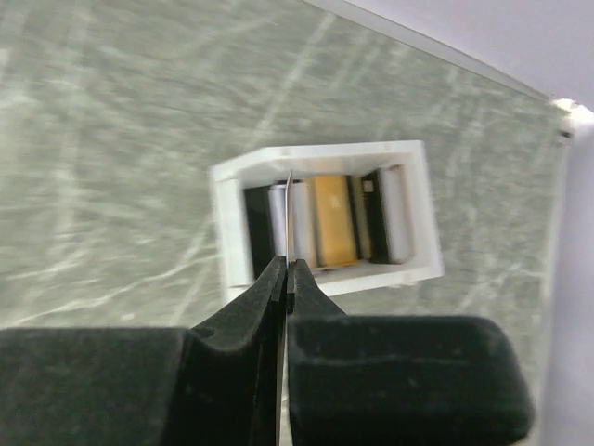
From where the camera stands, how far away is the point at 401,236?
0.34 m

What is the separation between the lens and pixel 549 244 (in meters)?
0.45

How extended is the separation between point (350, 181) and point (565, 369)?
35.0 cm

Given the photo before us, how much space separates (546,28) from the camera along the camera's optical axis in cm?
37.7

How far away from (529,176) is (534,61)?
13.5 cm

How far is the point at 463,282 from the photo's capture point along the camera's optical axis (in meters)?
0.41

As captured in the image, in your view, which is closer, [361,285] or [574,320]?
[361,285]

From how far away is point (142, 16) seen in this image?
347mm

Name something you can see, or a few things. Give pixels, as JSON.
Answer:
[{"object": "thin card", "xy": [290, 218]}]

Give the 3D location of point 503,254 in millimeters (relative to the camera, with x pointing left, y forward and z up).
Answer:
(-235, 426, -40)

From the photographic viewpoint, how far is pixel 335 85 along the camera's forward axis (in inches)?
15.47

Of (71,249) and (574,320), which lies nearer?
(71,249)

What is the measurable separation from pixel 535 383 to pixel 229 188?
40.9 centimetres

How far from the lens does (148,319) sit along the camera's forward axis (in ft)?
1.05

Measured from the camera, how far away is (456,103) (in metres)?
0.43

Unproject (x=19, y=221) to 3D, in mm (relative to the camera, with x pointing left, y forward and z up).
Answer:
(237, 302, -1)

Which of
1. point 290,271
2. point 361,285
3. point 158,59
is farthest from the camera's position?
point 158,59

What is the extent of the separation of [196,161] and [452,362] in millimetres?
341
